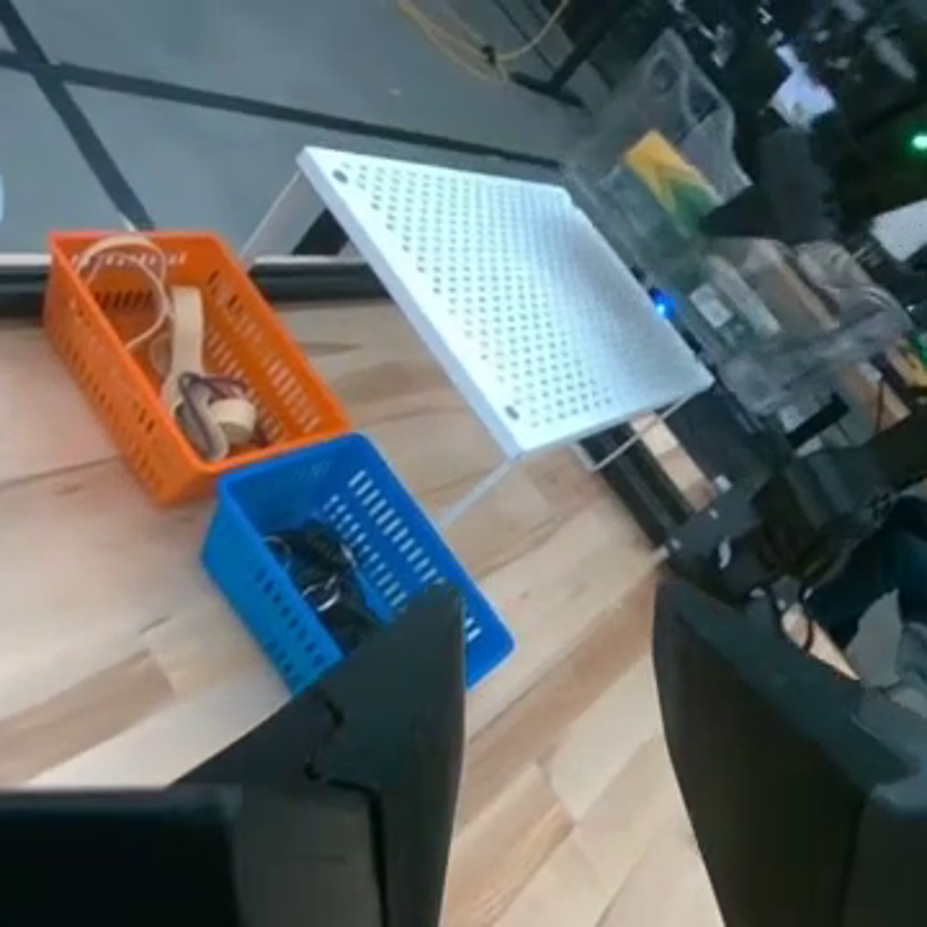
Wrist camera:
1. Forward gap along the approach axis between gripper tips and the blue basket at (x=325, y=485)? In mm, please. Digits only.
362
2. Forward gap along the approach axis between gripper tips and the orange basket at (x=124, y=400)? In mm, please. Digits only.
310
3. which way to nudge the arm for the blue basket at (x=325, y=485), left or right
left
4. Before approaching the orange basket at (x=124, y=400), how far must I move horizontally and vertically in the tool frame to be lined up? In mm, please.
left: 198, then down: 54
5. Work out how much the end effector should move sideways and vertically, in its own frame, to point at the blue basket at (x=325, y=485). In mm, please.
left: 111, then down: 120
